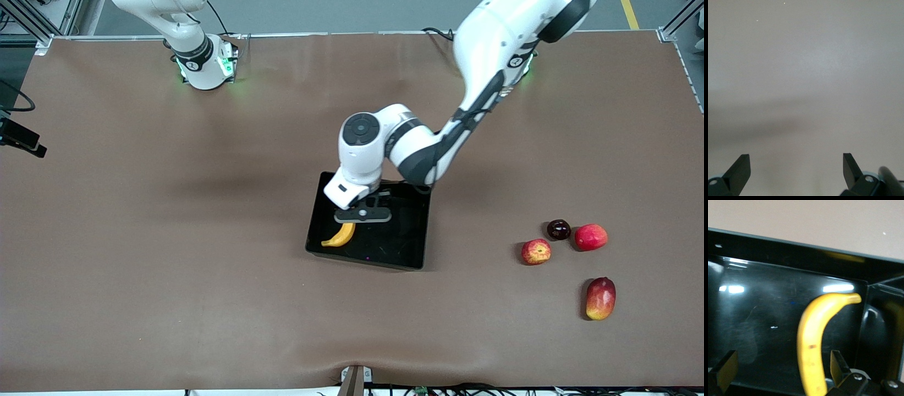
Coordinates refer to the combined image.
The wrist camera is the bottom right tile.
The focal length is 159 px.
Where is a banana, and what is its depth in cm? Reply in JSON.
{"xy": [813, 343], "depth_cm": 23.5}
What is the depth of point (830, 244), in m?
0.276
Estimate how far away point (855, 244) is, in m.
0.276
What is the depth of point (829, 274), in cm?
27.4
